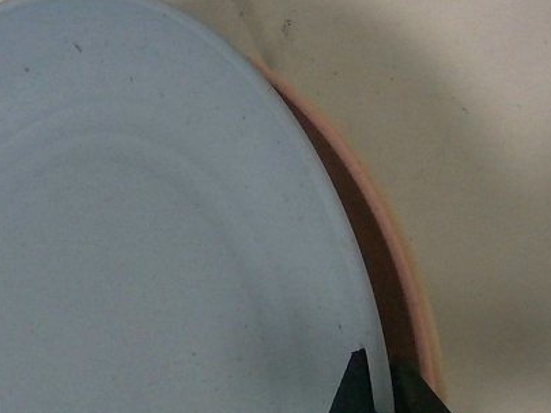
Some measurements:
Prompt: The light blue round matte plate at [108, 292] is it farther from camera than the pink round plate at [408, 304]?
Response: Yes

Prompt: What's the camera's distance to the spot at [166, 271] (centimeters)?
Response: The depth is 13.9 centimeters.

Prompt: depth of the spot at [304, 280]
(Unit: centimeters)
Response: That's 11.7 centimeters.

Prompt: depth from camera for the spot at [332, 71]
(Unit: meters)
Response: The camera is 0.171 meters from the spot at [332, 71].

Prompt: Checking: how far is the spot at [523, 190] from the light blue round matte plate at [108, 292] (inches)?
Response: Looks like 4.4 inches.

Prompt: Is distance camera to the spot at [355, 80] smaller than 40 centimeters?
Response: Yes

